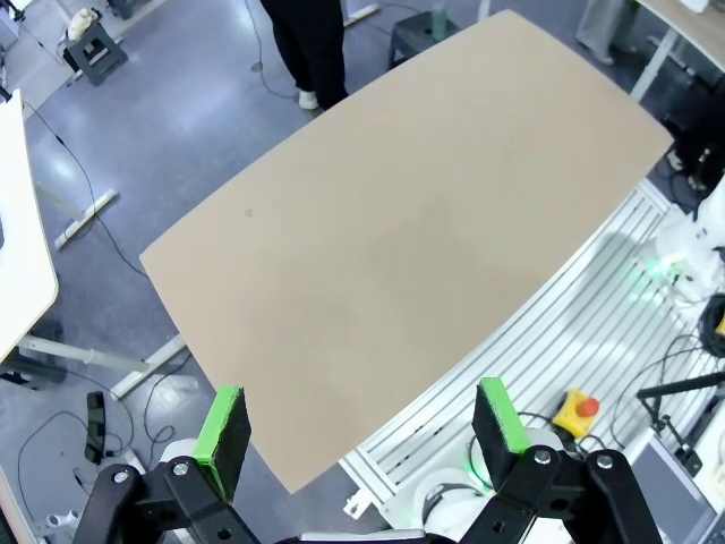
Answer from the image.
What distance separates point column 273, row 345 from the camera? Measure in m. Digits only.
0.743
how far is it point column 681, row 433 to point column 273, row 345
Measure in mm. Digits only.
961
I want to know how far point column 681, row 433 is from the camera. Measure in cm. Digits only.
71.5
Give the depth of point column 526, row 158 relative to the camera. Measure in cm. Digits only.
80.8
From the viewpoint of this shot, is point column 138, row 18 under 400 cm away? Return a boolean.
True
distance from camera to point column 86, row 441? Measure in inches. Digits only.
63.0
